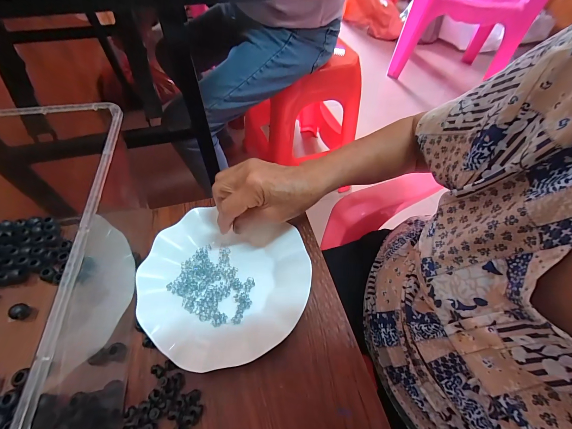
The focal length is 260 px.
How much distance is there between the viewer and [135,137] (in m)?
0.498

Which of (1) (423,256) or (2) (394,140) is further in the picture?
(2) (394,140)

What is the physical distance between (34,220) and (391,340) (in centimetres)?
47.3

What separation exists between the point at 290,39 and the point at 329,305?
1.892ft

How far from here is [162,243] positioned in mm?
314

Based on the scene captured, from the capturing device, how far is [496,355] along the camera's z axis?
0.708 feet

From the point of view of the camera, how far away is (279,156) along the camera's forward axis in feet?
2.939

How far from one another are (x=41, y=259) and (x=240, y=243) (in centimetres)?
23.0

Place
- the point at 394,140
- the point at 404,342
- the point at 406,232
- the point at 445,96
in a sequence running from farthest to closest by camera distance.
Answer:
the point at 445,96, the point at 406,232, the point at 394,140, the point at 404,342

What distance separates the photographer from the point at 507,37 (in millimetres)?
1408

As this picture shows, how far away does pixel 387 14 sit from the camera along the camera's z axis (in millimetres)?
1943

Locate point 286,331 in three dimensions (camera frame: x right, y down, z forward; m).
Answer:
(0.000, 0.116, 0.260)

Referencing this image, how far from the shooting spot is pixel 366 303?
1.234ft

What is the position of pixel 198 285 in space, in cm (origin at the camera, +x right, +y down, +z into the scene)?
(-9.9, 8.1, 29.8)

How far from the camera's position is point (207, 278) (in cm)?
30.3

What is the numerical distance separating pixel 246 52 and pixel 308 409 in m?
0.670

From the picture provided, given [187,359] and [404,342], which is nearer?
[187,359]

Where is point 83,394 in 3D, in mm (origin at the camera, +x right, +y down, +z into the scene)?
(-181, 160, 235)

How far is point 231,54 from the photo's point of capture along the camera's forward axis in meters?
0.636

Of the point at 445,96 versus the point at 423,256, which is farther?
the point at 445,96

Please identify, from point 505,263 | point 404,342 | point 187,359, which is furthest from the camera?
point 404,342

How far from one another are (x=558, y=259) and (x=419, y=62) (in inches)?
80.65

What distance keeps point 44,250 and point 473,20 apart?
6.404 feet
